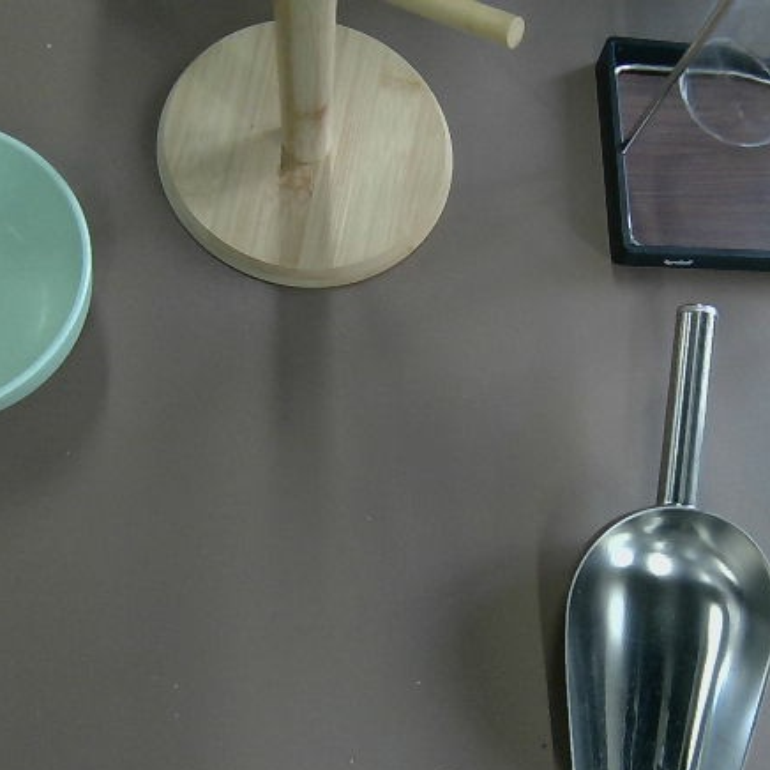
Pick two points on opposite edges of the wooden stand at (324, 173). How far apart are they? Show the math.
Real size: about 14.7 cm
Edges: (204, 53), (405, 254)
Size in pixels = sqrt((405 - 204)^2 + (254 - 53)^2) = 284 px
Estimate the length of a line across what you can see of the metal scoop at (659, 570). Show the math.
Real size: about 8.4 cm
Edges: (578, 570), (769, 570)
Size in pixels = 769 - 578 = 191 px
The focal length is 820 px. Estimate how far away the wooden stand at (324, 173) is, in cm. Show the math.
Depth = focal length * real size / size in pixels = 820 * 14.7 / 284 = 42.4 cm
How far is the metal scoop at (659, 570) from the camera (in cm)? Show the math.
Depth = focal length * real size / size in pixels = 820 * 8.4 / 191 = 36.1 cm
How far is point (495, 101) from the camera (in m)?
0.452
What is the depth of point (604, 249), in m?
0.440
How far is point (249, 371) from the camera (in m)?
0.393
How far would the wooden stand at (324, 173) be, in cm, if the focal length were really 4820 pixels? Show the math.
Depth = focal length * real size / size in pixels = 4820 * 14.7 / 284 = 249.5 cm
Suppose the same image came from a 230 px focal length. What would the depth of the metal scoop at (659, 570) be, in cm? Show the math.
Depth = focal length * real size / size in pixels = 230 * 8.4 / 191 = 10.1 cm
